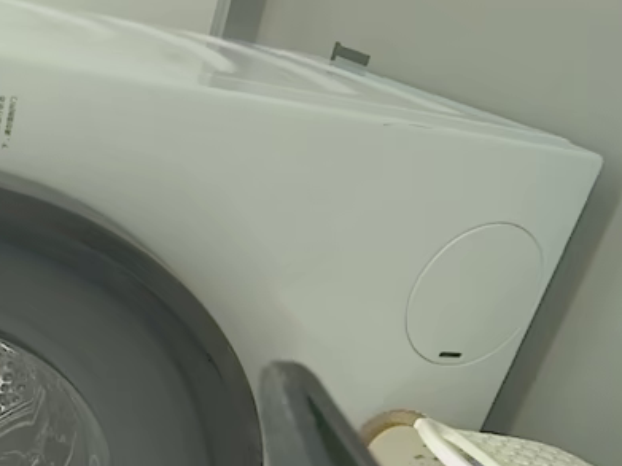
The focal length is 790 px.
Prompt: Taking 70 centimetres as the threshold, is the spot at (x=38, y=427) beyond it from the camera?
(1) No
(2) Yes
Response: 1

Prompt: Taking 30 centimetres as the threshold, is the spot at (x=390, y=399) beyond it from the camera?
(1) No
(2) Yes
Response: 2

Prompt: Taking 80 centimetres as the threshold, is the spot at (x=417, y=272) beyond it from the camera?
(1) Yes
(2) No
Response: 2

